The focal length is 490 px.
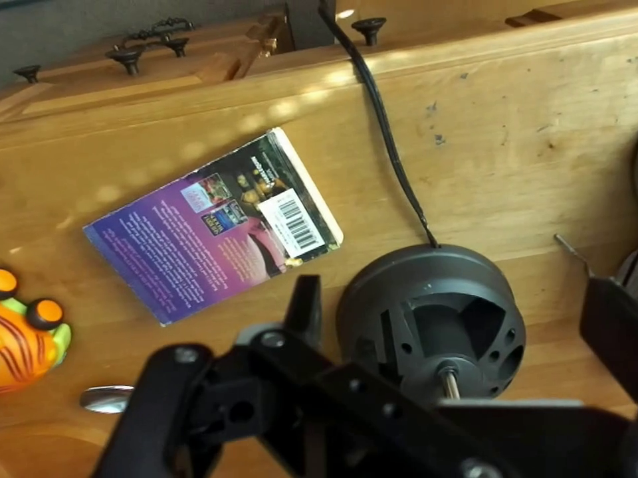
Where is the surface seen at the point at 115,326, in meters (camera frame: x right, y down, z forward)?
(-0.188, 0.082, 0.471)

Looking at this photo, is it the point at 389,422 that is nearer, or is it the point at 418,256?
the point at 389,422

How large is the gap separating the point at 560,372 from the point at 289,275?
1.032 feet

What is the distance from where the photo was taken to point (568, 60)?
1.131ft

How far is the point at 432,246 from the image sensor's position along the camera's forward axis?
418 millimetres

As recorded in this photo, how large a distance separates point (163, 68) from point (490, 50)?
0.952 ft

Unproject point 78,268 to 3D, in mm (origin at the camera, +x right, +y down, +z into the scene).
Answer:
(-206, 25, 438)

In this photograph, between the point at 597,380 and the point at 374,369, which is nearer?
the point at 374,369

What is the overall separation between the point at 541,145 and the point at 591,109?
0.044 meters

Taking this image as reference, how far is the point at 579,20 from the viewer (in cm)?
33.8

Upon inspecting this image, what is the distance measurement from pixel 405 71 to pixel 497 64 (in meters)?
0.067

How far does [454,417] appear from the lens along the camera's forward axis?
90 mm

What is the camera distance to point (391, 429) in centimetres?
8.0

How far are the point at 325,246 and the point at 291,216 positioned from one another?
36mm

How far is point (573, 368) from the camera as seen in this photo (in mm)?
504

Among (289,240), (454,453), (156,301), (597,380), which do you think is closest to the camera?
(454,453)

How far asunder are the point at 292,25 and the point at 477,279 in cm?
80.5

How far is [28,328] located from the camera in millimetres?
428

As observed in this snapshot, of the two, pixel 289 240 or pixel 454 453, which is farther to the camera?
pixel 289 240

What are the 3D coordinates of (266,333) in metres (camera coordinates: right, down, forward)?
(-0.012, 0.023, 0.117)

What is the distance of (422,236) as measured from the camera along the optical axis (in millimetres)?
420

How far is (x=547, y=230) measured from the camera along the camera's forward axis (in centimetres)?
41.8

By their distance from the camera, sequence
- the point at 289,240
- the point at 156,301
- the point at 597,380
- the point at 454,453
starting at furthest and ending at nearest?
the point at 597,380, the point at 156,301, the point at 289,240, the point at 454,453
